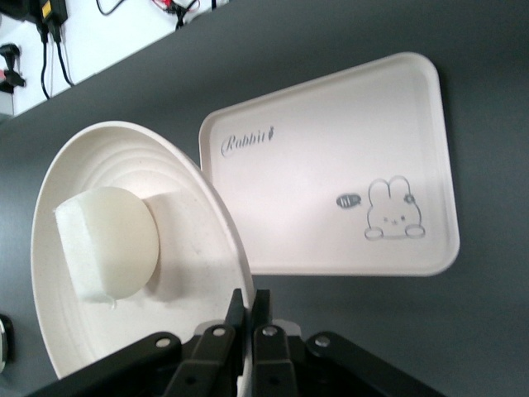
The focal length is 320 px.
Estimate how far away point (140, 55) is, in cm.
53.1
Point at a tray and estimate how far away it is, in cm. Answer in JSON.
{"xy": [330, 166], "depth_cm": 35.8}
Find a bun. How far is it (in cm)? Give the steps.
Location: (107, 241)
Edge pixels: (95, 188), (126, 297)
Apparent size = sqrt((126 - 95)**2 + (297 - 188)**2) = 113 px
Real size ~ 6.1 cm
Distance = focal length * real size / apparent size = 320 * 6.1 / 113 = 17.3 cm
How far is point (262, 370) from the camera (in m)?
0.09
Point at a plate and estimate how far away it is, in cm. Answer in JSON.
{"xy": [66, 332], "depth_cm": 22.8}
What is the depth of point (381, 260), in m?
0.33
